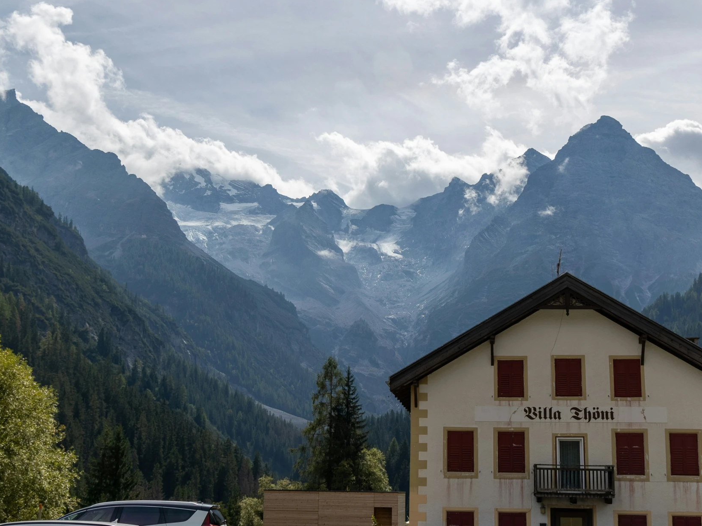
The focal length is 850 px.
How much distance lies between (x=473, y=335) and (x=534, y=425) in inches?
185

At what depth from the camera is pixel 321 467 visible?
77.1 m

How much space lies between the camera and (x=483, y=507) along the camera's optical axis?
1412 inches

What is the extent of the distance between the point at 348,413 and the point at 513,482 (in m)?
44.4

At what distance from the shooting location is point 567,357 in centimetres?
3729

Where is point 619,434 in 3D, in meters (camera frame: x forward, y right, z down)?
(36.07, 11.55, 7.39)

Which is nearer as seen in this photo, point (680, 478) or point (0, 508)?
point (680, 478)

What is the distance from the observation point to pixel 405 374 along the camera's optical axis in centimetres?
3762

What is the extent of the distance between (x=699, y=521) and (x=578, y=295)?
10.6 m

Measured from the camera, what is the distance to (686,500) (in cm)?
3500

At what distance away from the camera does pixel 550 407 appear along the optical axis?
1444 inches

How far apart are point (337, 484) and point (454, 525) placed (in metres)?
40.9

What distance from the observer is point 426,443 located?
36.9 m

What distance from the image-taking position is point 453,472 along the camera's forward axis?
36409 millimetres

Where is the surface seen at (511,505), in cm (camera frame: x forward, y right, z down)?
(3574, 682, 1033)

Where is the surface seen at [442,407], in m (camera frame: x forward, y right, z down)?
(37.28, 4.05, 6.41)

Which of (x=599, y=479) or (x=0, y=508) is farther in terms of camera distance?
(x=0, y=508)

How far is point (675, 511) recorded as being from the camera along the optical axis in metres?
34.9

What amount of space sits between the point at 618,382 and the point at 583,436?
286 centimetres

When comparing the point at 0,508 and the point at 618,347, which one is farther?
the point at 0,508

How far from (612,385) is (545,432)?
363 cm
